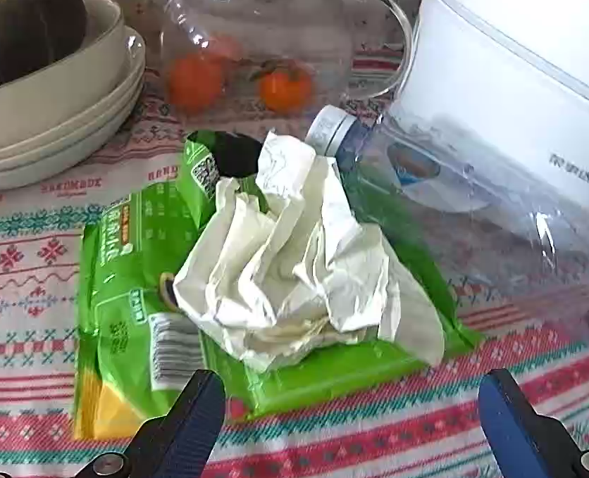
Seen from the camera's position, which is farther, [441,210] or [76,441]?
[441,210]

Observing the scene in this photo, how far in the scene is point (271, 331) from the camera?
0.144 meters

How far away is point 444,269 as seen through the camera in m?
0.232

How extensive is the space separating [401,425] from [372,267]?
3.17 inches

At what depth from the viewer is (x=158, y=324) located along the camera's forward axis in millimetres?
168

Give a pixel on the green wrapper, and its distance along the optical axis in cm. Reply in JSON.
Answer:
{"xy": [136, 324], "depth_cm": 16.8}

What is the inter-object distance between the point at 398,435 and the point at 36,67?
0.272 meters

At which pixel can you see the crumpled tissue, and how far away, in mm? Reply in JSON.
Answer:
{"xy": [297, 274], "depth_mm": 148}

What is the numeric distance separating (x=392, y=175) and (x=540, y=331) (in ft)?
0.401

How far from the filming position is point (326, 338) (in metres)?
0.158

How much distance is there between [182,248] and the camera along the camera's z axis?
0.631 feet

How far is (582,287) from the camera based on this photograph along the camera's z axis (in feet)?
0.612

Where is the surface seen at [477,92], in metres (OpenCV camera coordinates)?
(0.097, -0.082, 0.211)

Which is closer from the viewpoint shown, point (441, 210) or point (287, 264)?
point (287, 264)

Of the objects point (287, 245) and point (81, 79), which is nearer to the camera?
point (287, 245)

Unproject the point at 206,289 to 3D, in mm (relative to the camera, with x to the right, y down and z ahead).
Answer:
(-33, 18, 155)

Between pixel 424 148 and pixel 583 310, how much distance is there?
126 mm

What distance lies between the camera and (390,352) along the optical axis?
0.575 ft

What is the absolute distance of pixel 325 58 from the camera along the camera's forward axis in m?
0.268
